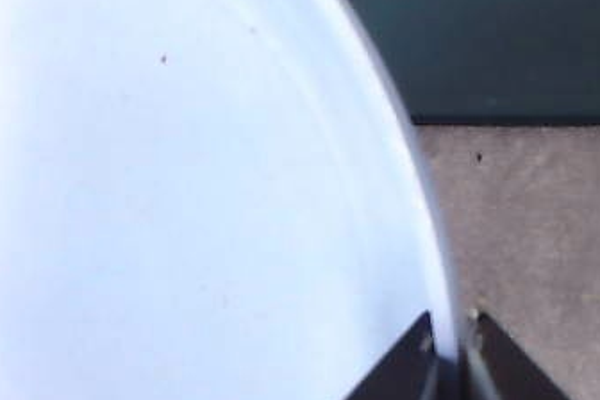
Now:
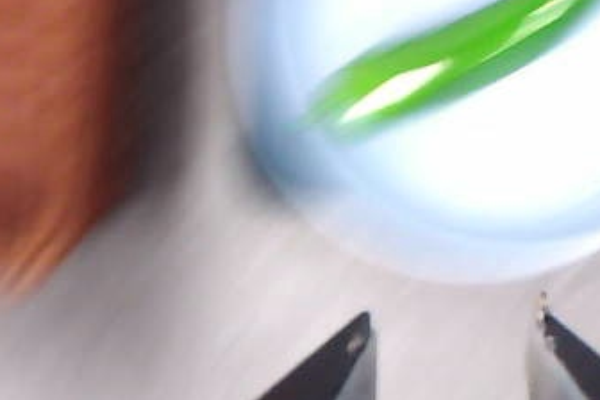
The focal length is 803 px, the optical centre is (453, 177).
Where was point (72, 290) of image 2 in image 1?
hidden
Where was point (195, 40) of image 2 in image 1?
hidden
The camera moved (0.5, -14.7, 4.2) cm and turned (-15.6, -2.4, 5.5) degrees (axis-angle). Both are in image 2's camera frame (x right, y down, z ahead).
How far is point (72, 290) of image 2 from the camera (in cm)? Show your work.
Same point in image 1: hidden, so can't triangulate
Depth ≈ 40.2 cm
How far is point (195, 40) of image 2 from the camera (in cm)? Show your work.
Same point in image 1: hidden, so can't triangulate
Depth ≈ 38.1 cm
